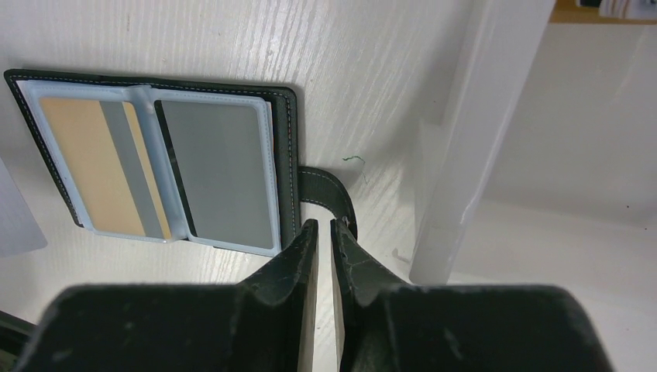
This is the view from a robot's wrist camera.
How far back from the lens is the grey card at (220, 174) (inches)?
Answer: 6.8 in.
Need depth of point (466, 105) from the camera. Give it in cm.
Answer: 6.8 cm.
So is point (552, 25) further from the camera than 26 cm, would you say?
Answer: No.
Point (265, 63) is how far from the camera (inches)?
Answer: 5.9 in.
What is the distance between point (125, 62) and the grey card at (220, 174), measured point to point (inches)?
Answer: 2.8 in.
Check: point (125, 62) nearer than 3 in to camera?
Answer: No.
